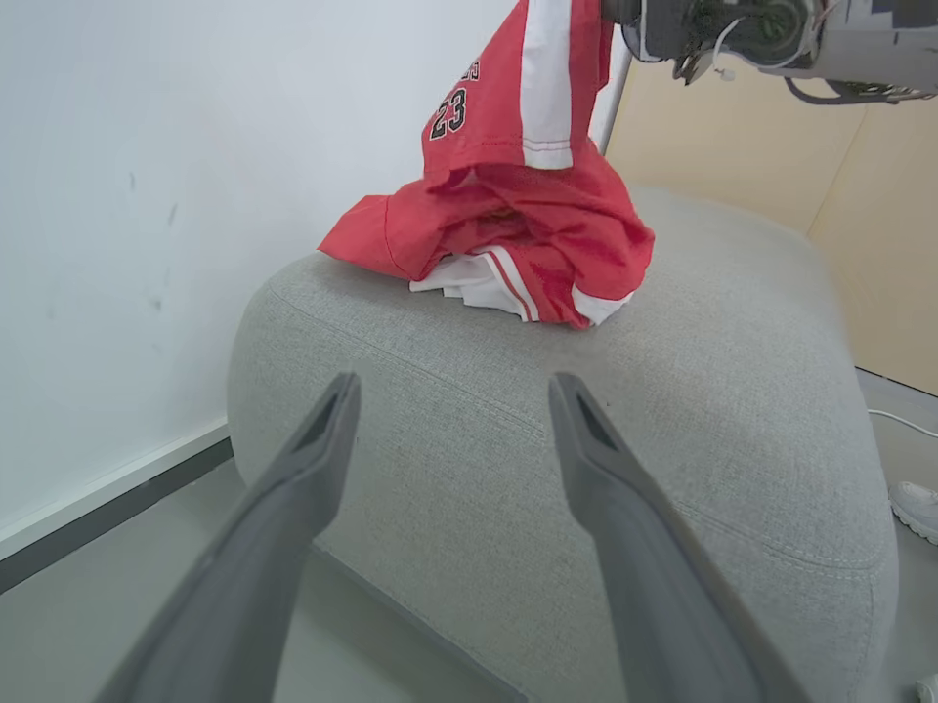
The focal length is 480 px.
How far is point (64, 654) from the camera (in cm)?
41.4
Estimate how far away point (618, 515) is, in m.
0.085
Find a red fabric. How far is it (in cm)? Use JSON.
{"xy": [556, 216], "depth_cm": 34.9}
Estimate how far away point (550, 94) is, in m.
0.288
